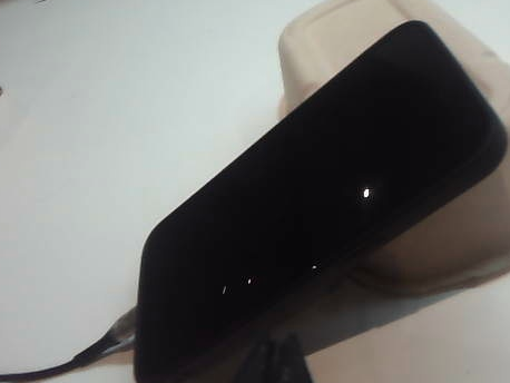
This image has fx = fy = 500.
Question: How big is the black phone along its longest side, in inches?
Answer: about 6.3 inches

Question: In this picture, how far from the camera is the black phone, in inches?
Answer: about 6.8 inches

